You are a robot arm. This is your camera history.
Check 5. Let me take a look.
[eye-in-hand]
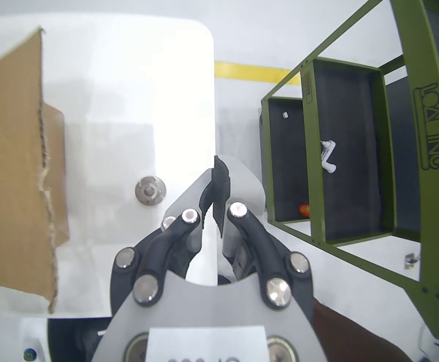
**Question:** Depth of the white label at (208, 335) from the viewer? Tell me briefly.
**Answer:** Around 5.0 cm.

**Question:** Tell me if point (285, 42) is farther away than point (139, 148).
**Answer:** Yes

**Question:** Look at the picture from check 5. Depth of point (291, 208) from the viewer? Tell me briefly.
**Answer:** Approximately 92.8 cm.

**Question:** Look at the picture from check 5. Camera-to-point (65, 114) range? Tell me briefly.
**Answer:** I'd estimate 29.7 cm.

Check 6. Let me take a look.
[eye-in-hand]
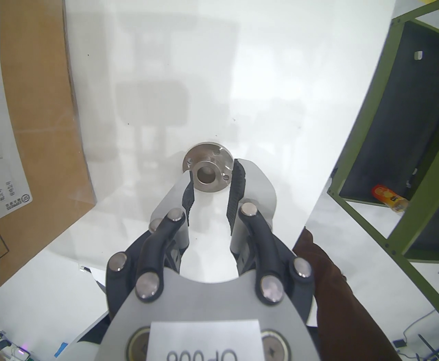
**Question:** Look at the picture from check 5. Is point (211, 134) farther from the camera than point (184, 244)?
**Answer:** Yes

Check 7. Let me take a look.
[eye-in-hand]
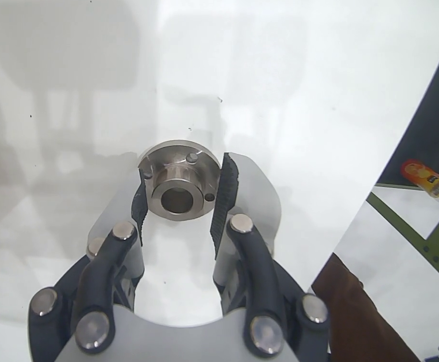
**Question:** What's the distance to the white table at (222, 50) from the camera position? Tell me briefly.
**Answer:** The camera is 11.1 cm from the white table at (222, 50).

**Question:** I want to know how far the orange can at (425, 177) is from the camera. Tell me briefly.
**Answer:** About 69.6 cm.

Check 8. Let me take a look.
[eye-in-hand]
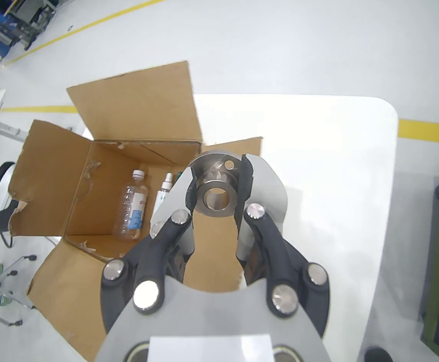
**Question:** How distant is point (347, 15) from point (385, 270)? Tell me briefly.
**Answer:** It comes to 147.1 cm.

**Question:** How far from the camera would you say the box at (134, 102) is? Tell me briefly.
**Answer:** 30.9 cm from the camera.

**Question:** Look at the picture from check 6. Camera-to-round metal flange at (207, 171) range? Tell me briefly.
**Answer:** It's roughly 16.7 cm from the lens.

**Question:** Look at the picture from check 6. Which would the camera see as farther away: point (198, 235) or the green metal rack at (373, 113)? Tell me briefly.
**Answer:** That would be the green metal rack at (373, 113).

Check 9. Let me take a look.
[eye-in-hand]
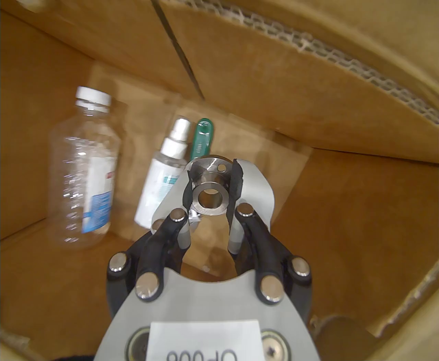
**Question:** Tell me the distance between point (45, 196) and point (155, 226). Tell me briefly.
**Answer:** Estimated: 19.0 cm.

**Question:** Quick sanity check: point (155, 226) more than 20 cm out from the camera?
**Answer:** No

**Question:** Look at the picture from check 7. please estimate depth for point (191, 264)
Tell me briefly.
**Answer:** Roughly 19.0 cm.

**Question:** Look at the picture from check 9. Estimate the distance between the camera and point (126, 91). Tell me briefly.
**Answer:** 19.6 cm, roughly.

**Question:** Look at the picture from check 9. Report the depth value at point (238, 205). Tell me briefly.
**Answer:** I'd estimate 8.9 cm.

